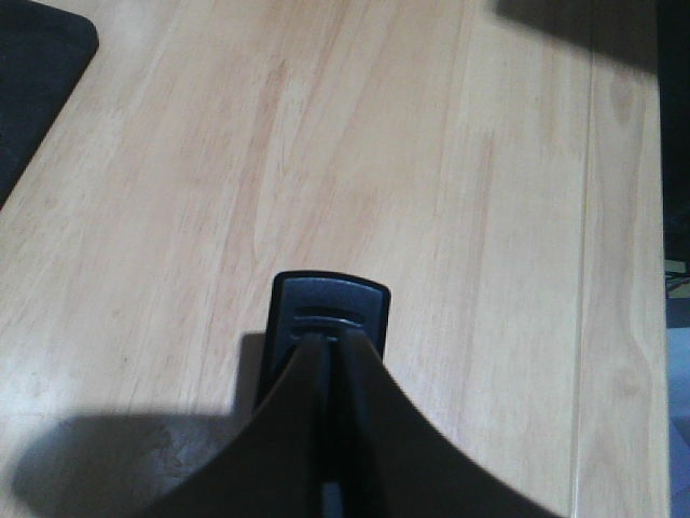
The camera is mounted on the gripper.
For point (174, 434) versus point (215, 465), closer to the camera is point (215, 465).
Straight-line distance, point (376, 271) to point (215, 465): 0.167 m.
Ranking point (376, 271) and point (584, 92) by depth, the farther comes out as point (584, 92).
